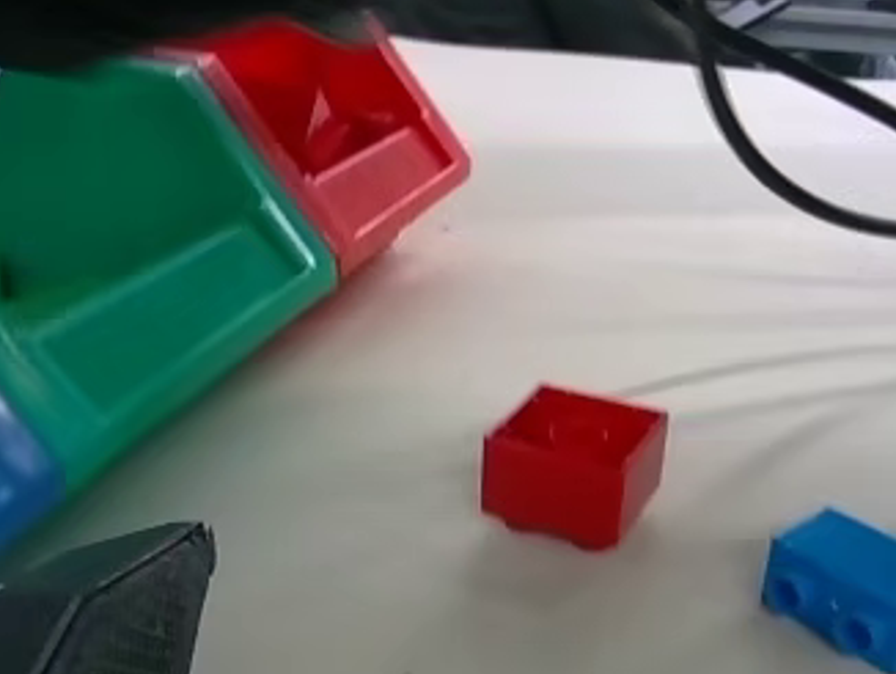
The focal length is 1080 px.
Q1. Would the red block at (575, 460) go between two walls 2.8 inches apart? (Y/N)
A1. Y

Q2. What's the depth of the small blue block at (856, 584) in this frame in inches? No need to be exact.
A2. 8 inches

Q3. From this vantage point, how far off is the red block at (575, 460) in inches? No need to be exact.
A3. 9 inches

